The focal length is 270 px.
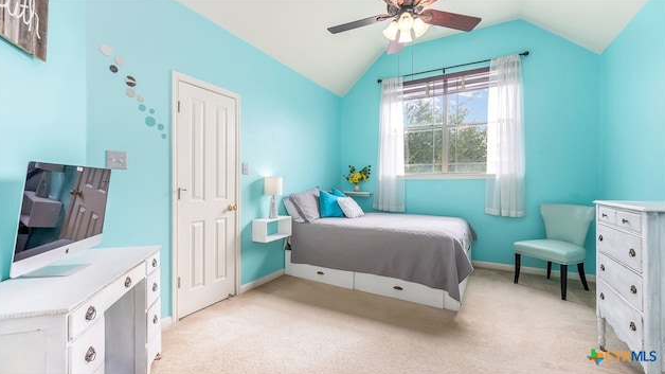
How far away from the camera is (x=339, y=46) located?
359cm

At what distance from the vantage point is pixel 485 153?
363cm

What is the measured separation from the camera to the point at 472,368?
65.0 inches

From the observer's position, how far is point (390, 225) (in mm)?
2913

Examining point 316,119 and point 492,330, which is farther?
point 316,119

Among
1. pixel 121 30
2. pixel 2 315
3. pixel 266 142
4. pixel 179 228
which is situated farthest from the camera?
pixel 266 142

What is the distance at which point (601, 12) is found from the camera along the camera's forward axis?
98.7 inches

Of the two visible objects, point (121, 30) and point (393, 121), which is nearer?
point (121, 30)

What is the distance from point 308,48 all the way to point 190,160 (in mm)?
2042

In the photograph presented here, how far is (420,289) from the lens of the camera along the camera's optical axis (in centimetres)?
255

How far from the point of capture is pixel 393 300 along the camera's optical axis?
8.65 ft

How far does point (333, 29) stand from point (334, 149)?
2.32 meters

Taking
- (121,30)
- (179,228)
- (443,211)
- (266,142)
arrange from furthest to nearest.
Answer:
(443,211) > (266,142) > (179,228) > (121,30)

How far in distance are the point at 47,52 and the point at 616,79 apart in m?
4.54

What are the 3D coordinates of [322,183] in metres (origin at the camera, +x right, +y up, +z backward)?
(-0.16, 0.05, -4.20)

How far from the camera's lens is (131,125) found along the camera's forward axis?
1.94m

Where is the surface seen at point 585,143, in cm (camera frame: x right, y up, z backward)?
(293, 50, -312)

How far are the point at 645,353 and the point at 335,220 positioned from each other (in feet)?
8.10

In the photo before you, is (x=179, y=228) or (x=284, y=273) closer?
(x=179, y=228)

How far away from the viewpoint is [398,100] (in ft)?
13.4

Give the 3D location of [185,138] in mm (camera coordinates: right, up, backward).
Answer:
(-1260, 419, -2293)

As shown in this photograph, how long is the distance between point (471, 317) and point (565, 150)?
7.85ft

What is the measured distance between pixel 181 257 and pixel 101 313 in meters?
1.26
